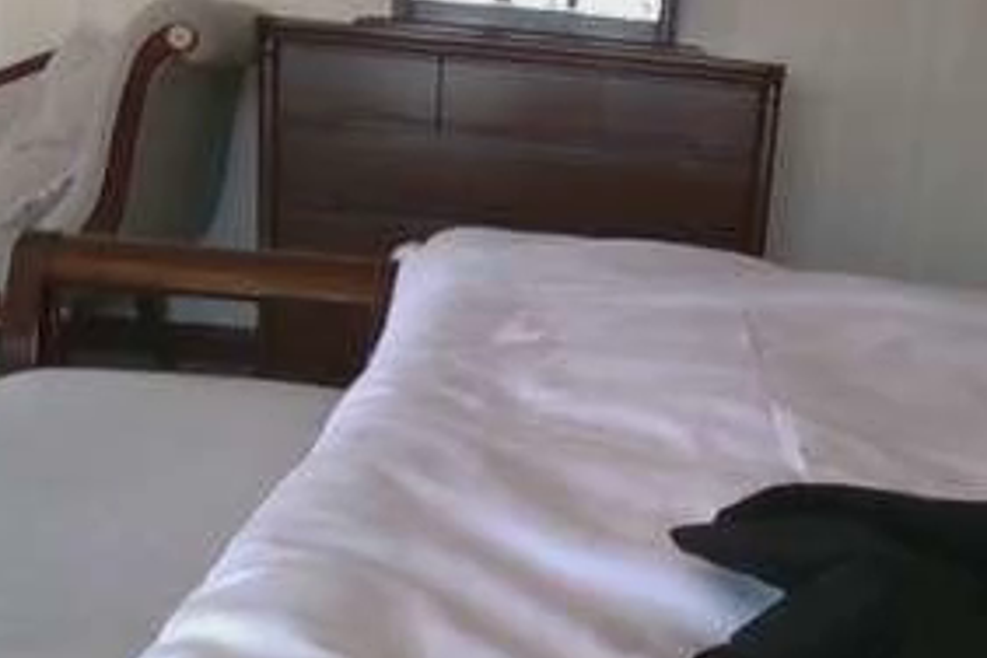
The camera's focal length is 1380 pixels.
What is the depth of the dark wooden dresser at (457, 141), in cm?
305.4
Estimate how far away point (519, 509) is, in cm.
70.9
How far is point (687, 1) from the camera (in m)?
3.453
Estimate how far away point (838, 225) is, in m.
3.640
